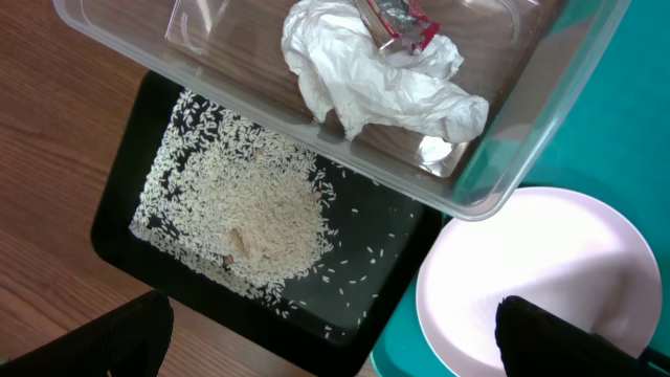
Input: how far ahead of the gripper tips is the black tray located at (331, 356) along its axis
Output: 0.148 m.
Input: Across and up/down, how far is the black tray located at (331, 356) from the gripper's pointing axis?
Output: 0.005 m to the left, 0.211 m down.
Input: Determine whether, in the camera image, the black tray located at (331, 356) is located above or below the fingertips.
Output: Below.
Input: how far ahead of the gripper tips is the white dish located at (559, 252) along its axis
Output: 0.165 m.
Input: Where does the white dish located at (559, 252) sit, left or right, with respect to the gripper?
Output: Right.
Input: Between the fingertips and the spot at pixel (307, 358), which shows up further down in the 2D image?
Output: The spot at pixel (307, 358).
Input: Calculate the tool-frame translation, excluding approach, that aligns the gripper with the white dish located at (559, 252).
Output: 0.191 m to the right, 0.103 m down.
